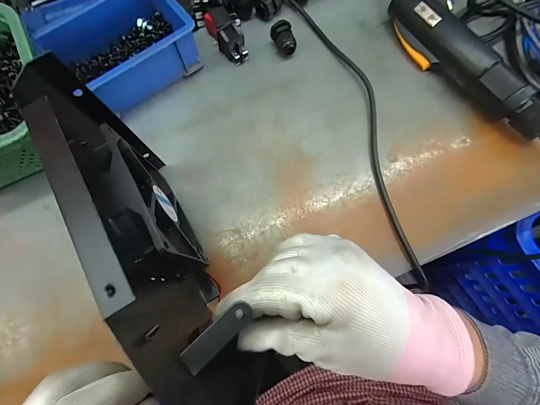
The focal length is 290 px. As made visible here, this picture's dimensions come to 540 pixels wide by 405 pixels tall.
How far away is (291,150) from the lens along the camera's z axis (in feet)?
0.964

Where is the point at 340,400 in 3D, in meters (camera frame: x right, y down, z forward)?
(0.076, 0.214, 0.309)

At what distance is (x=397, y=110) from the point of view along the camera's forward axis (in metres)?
0.309

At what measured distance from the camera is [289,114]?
0.306 m

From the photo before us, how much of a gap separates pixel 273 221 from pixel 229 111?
13.5cm

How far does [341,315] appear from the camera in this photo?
145mm

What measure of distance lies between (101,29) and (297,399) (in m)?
0.464

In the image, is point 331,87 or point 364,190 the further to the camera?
point 331,87

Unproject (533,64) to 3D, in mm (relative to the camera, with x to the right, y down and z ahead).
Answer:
(288, -151, 313)

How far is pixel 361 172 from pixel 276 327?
0.180m

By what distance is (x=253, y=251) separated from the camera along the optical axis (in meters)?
0.265

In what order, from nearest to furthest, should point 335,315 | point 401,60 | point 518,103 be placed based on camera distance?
point 335,315 < point 518,103 < point 401,60

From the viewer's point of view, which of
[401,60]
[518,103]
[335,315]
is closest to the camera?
[335,315]

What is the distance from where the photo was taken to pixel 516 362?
0.583ft

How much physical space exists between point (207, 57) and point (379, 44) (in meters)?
0.202

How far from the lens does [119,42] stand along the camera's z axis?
32.7 cm

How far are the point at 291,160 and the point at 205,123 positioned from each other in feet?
0.343

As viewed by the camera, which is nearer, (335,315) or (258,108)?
(335,315)

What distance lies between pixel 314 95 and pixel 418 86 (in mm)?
114

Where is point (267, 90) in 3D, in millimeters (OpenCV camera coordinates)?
(-3, -125, 319)

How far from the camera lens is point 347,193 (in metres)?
0.281

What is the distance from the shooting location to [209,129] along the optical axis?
1.022 ft

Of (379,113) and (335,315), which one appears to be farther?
(379,113)
